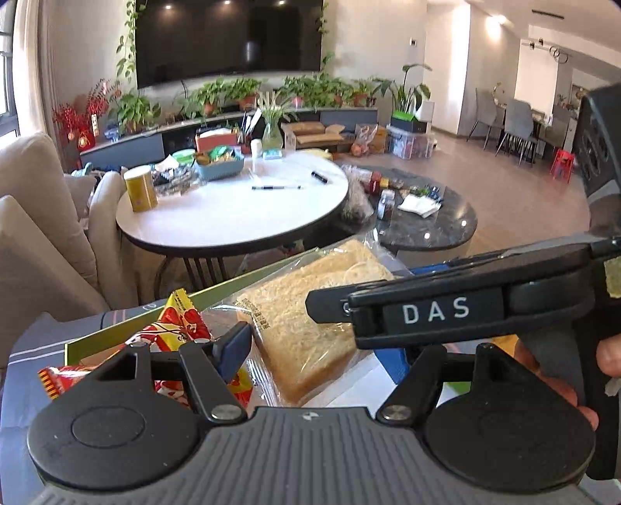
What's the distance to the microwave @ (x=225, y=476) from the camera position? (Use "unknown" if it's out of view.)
unknown
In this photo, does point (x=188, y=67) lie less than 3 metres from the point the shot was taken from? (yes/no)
Yes
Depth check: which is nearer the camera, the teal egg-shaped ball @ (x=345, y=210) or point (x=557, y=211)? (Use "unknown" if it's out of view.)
unknown
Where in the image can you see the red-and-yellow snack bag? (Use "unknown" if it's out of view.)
(x=182, y=323)
